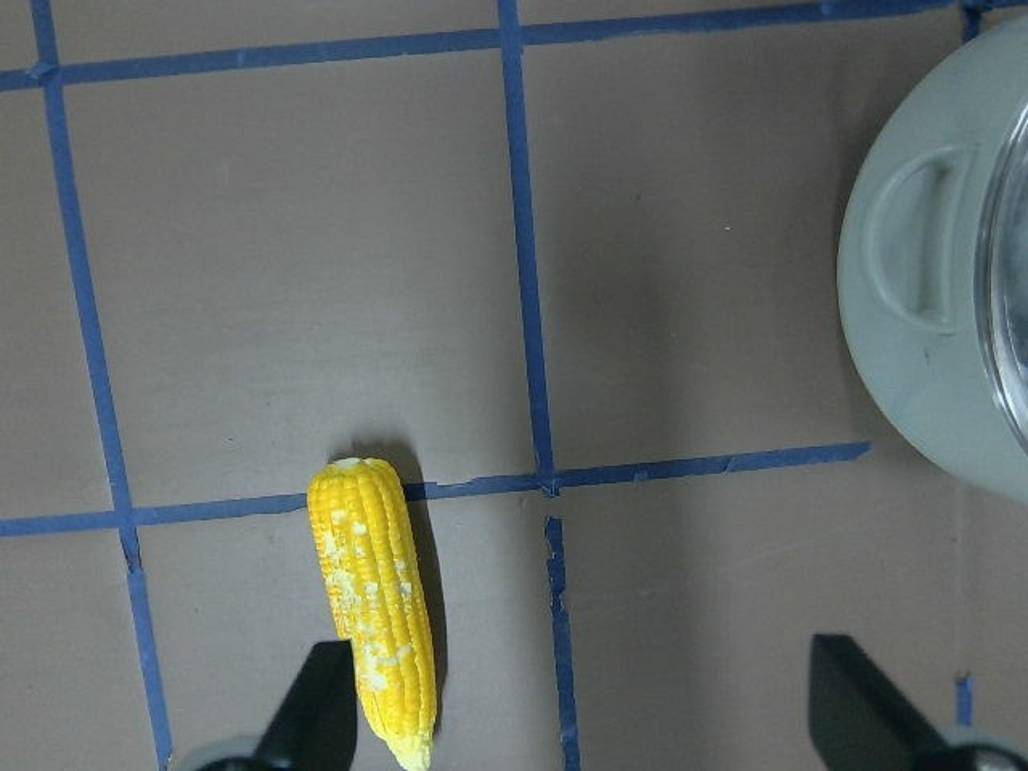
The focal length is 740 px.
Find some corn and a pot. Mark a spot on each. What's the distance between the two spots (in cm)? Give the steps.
Corn: at (373, 603), depth ≈ 37.9 cm
Pot: at (932, 322), depth ≈ 28.7 cm
Gap in the image plane ≈ 26.9 cm
Depth gap = 37.9 - 28.7 = 9.2 cm
Straight-line distance = sqrt(gap in the image plane^2 + depth gap^2) = sqrt(26.9^2 + 9.2^2) = 28.4 cm
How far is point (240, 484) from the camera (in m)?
0.416
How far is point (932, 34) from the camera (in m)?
0.389
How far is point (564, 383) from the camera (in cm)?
41.2
